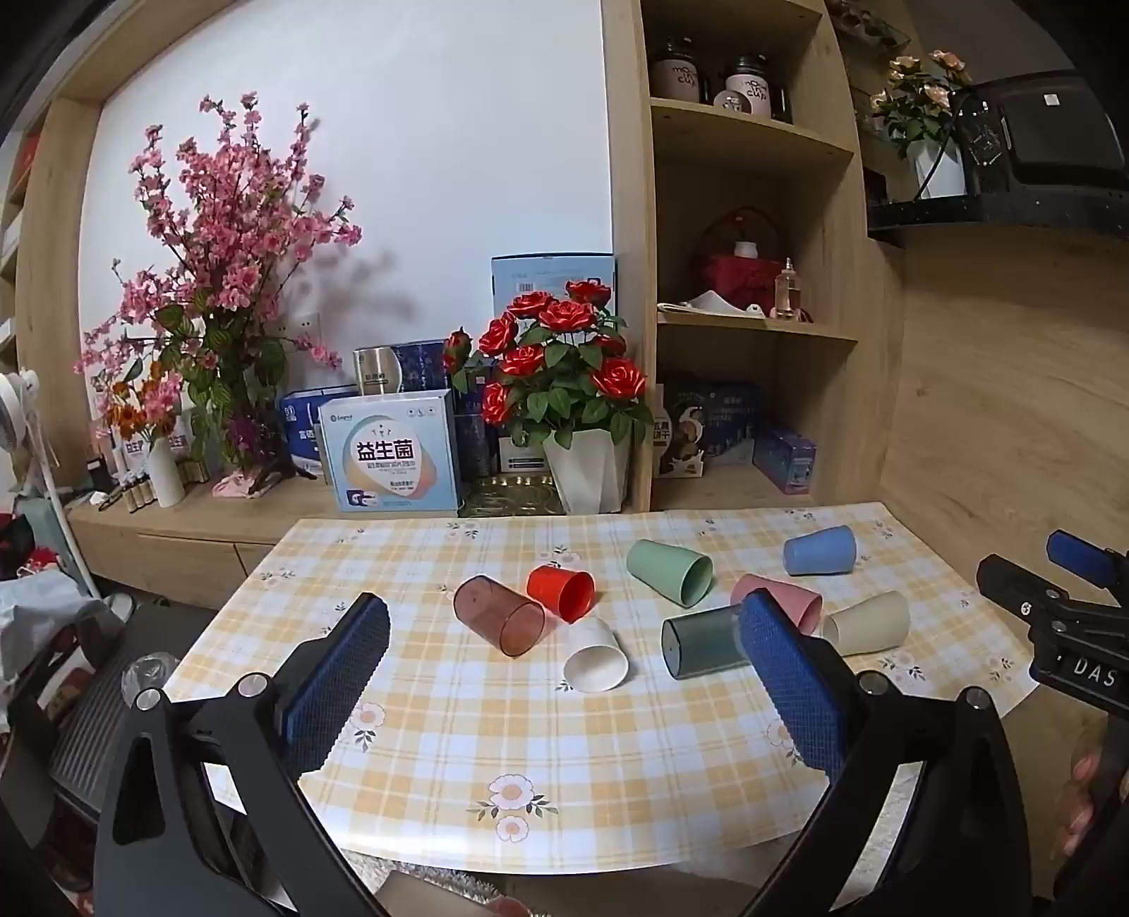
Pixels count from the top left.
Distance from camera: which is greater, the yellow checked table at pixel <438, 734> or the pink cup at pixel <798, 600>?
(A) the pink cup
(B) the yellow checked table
(A) the pink cup
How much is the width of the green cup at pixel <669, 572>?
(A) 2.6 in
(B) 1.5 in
(A) 2.6 in
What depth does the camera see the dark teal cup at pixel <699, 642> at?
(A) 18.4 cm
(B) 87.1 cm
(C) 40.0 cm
(C) 40.0 cm
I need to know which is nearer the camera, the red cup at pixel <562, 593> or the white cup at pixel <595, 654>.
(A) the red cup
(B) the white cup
(B) the white cup
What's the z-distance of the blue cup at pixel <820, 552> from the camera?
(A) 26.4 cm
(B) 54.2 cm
(B) 54.2 cm
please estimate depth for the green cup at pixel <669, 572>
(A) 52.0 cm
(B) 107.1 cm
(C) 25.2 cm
(A) 52.0 cm
